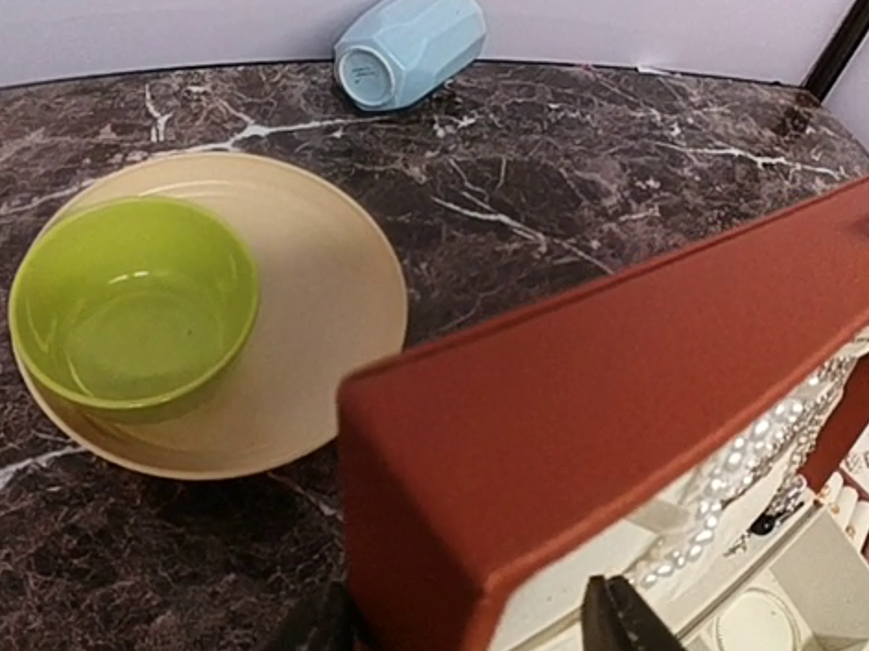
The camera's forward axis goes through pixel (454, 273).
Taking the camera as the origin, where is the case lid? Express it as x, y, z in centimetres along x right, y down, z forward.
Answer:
(0.5, 1.7, 6.1)
